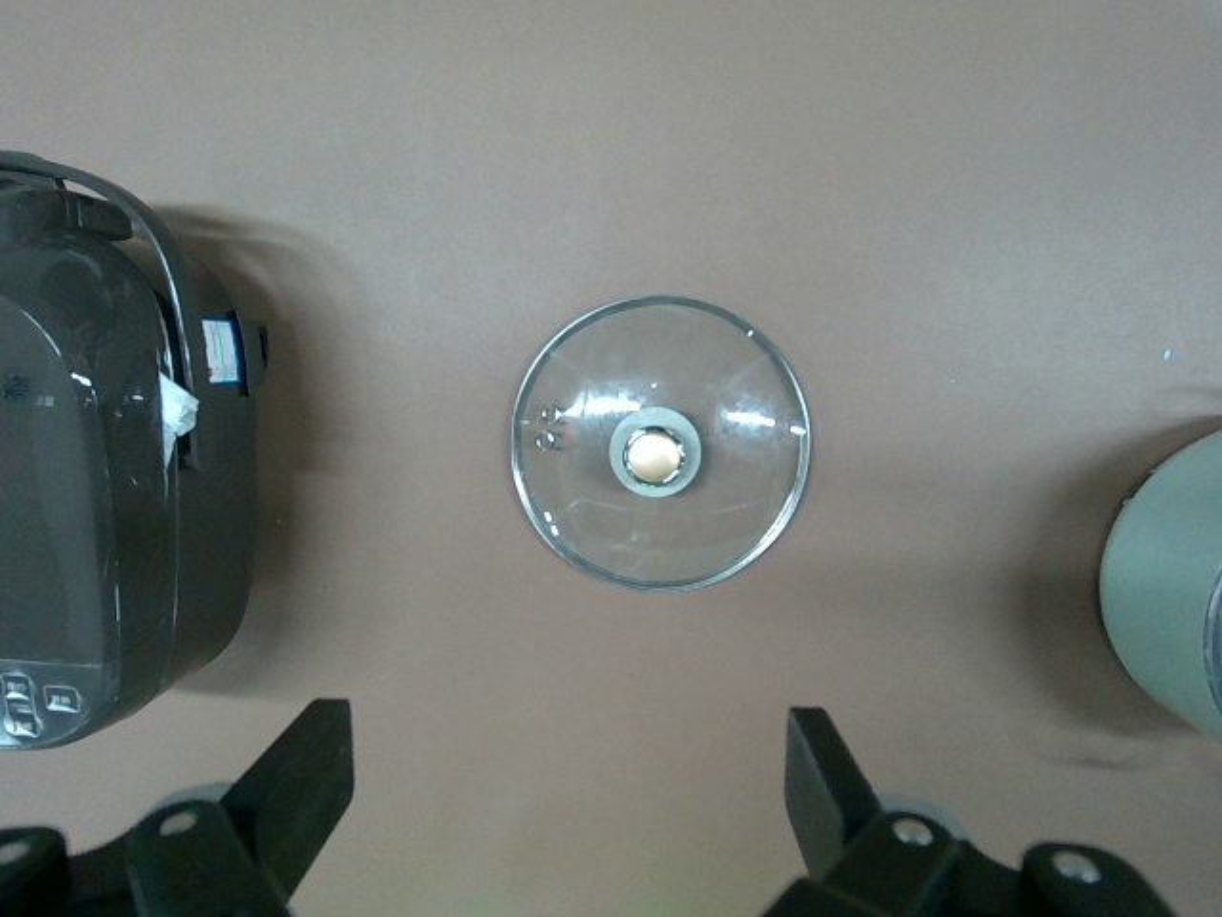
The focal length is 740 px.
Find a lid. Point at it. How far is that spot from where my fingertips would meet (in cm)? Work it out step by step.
Where the fingertips would meet: pixel (570, 746), depth ~ 16.4 cm
Lid: pixel (659, 411), depth ~ 56.3 cm
Forward = object depth - fingertip depth = 56.3 - 16.4 = 39.9 cm
Right of the fingertips ~ 4.3 cm
Down from the fingertips ~ -10.4 cm
Total distance = sqrt(forward**2 + right**2 + down**2) = sqrt(39.9**2 + 4.3**2 + (-10.4)**2) = 41.5 cm
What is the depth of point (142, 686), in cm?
49.7
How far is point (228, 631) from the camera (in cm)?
58.6
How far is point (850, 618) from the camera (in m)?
0.61
